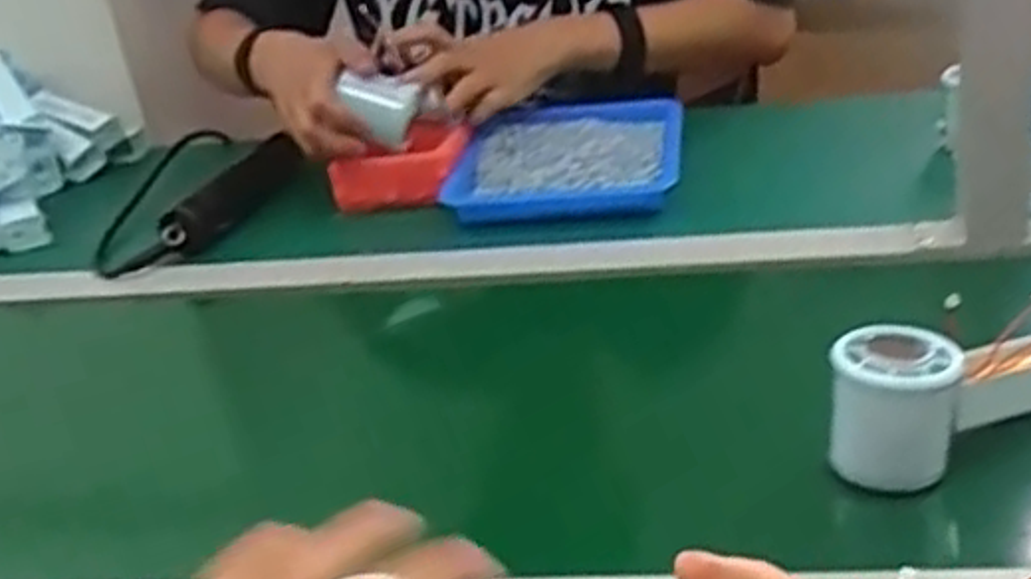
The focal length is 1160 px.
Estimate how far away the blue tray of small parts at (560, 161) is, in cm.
93.9
